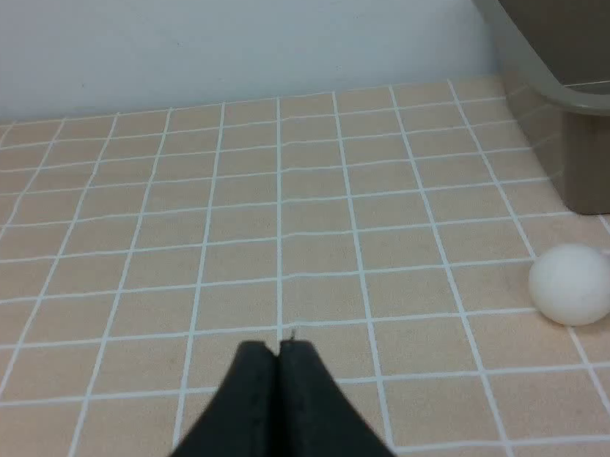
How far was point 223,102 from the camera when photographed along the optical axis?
1.942ft

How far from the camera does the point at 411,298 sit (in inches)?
14.37

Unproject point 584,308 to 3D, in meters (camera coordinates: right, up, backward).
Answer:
(0.135, -0.039, -0.333)

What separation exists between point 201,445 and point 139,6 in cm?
51.5

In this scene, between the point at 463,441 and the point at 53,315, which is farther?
the point at 53,315

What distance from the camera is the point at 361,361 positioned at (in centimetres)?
33.2

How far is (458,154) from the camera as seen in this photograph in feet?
1.579

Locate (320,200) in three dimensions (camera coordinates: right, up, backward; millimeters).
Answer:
(11, 19, -448)

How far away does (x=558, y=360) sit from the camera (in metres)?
0.325

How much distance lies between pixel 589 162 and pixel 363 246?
0.433 feet

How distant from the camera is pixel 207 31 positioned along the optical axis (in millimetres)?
552

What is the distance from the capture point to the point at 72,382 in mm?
331

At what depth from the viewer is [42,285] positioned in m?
0.395

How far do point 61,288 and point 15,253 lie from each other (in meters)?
0.055

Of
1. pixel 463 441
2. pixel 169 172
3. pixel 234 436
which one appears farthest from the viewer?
pixel 169 172

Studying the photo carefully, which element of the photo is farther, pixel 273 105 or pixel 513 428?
pixel 273 105

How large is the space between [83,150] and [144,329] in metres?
0.228

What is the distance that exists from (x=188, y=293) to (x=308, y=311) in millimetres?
72

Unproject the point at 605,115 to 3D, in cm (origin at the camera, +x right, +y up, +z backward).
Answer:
(14.6, 5.5, -33.3)

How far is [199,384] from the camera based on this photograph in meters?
0.326

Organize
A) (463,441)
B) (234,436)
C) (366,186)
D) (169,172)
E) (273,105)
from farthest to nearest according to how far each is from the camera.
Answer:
1. (273,105)
2. (169,172)
3. (366,186)
4. (463,441)
5. (234,436)

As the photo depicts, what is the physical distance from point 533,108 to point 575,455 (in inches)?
8.84
